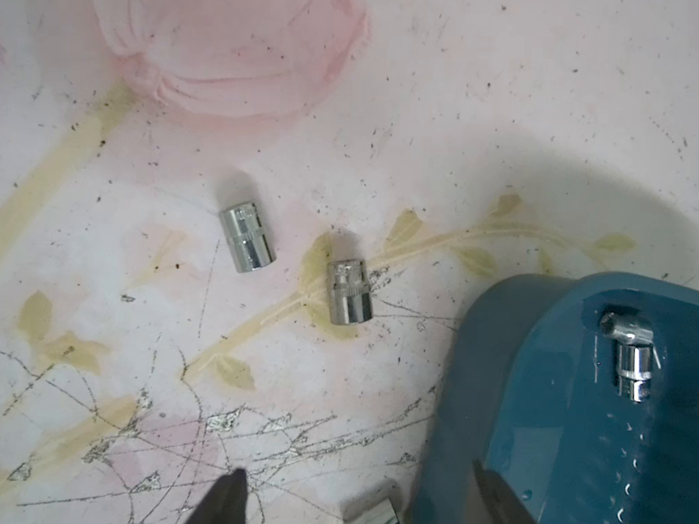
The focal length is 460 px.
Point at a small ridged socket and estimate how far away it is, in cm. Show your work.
Location: (241, 223)
Endpoints: (235, 205), (257, 267)
Apparent size = √((257 - 235)² + (267 - 205)²) = 66 px
Physical size ≈ 2.5 cm
Depth = focal length × physical size / apparent size = 460 × 2.5 / 66 = 17.4 cm
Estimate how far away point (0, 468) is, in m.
0.186
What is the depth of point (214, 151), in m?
0.197
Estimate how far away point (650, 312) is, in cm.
25.6
